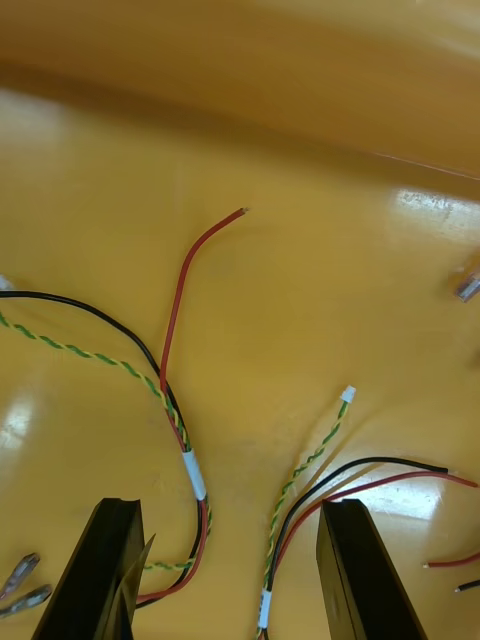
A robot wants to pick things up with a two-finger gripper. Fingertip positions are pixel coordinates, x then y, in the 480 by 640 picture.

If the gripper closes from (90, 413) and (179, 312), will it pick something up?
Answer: Yes

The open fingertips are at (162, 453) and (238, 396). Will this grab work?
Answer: No

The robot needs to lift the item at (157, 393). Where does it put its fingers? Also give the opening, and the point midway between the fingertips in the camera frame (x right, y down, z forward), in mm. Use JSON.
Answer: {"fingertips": [[113, 392], [163, 342]], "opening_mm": 27, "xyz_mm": [-33, 17, 138]}

